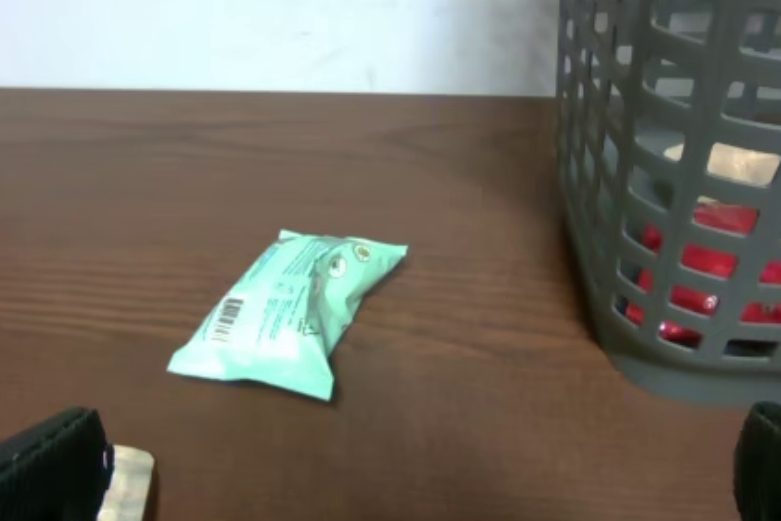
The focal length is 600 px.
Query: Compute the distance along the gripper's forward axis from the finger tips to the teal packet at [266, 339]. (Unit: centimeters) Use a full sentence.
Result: The remaining forward travel before the fingers are even with the teal packet at [266, 339] is 16.7 cm.
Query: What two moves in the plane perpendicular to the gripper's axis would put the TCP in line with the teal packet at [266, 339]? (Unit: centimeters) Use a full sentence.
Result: Aligning the claw with the teal packet at [266, 339] in the gripper's own frame takes 6.0 cm left and 10.2 cm down.
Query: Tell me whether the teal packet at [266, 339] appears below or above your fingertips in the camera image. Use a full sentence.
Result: In the camera image, the teal packet at [266, 339] is above the fingertips.
